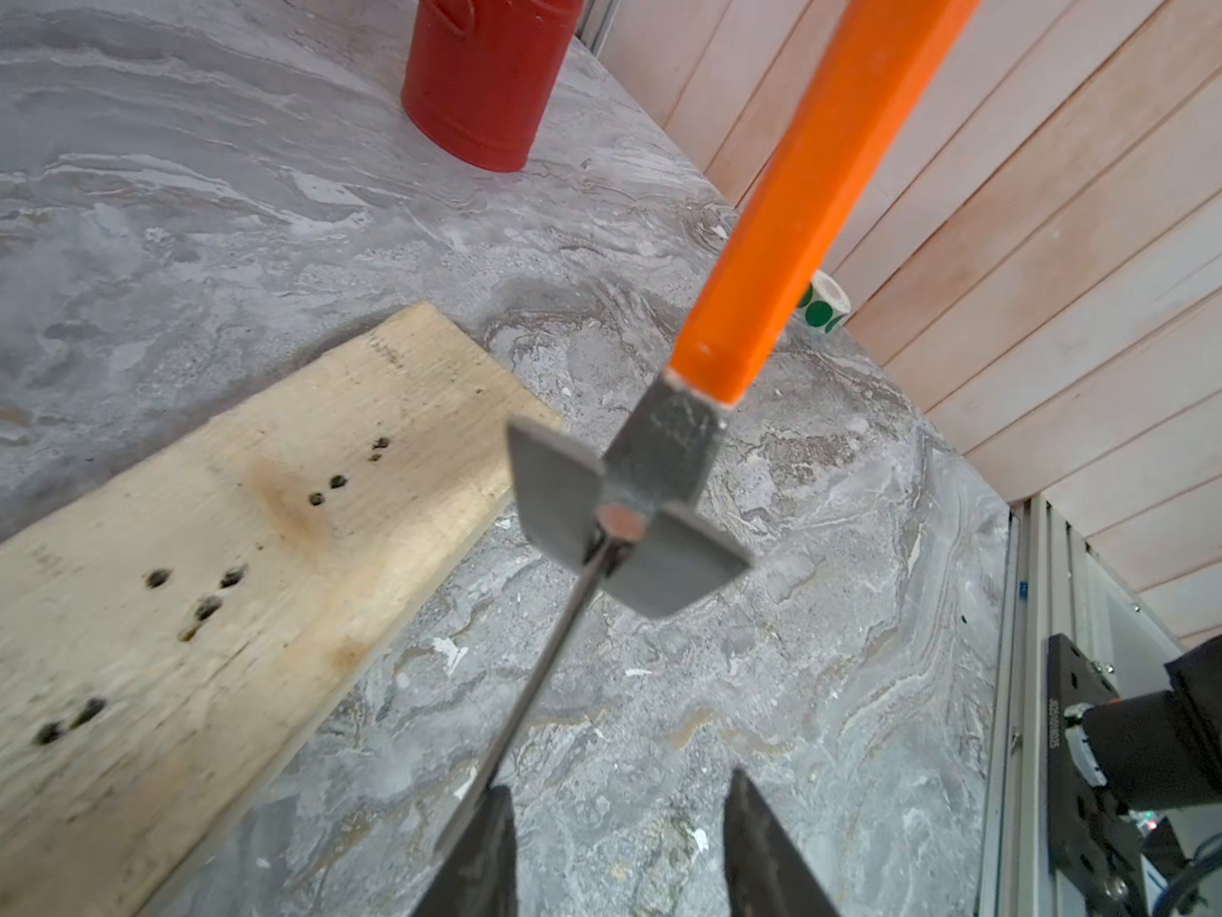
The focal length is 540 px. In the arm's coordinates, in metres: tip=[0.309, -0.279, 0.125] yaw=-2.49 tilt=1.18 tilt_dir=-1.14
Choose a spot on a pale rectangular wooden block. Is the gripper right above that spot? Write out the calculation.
Pale rectangular wooden block: at (42, 836)
Where the gripper would land: (458, 861)
Offset right in the picture ≈ -0.094 m
Offset up in the picture ≈ -0.003 m
Picture right, in the arm's axes = (cos(yaw), sin(yaw)) = (cos(-2.49), sin(-2.49)) = (-0.795, -0.606)
Picture up, in the arm's axes = (-sin(yaw), cos(yaw)) = (0.606, -0.795)
Move = offset right × picture right + offset up × picture up = -0.094 × (-0.795, -0.606) + (-0.003) × (0.606, -0.795) = (0.073, 0.059) m
Goal = tip + move = (0.309, -0.279) + (0.073, 0.059) = (0.382, -0.220) m
Length of the move = √(0.073² + 0.059²) = 0.094 m
Lined up (within 0.02 m)? 0.094 ≥ 0.02, so no
